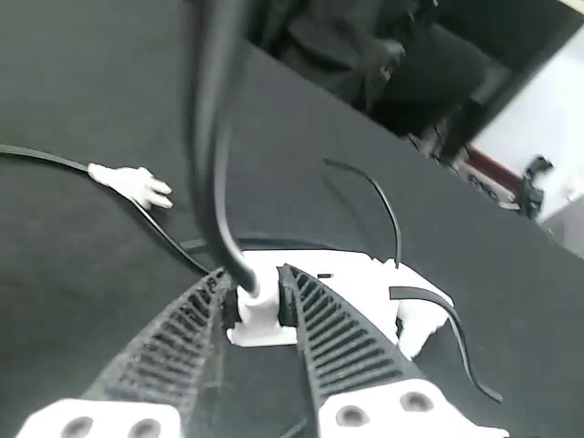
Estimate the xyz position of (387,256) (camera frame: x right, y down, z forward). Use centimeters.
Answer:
(7.5, 3.2, 31.1)

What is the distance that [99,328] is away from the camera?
0.718 feet

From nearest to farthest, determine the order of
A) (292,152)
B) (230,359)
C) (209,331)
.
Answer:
(209,331) → (230,359) → (292,152)

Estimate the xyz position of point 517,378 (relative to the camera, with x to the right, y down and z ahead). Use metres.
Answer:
(0.157, 0.112, 0.283)

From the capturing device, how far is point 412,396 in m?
0.079

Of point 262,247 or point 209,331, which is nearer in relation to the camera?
point 209,331

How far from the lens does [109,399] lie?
0.079 meters

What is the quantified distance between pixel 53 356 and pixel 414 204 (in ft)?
0.921

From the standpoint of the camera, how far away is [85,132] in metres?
0.292

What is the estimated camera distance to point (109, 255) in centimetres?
24.4

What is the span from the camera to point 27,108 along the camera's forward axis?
28.8 centimetres

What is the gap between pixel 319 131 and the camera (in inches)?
14.69

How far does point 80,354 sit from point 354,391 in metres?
0.176

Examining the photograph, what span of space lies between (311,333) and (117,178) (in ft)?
0.690

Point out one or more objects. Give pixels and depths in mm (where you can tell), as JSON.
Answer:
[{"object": "loose plug", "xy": [127, 182], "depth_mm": 264}, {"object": "held plug", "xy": [255, 315], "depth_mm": 123}, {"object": "white socket block", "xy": [338, 275]}]

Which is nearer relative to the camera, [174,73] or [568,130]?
[174,73]

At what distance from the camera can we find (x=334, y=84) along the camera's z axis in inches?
20.69

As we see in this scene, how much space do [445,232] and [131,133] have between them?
26.0 centimetres
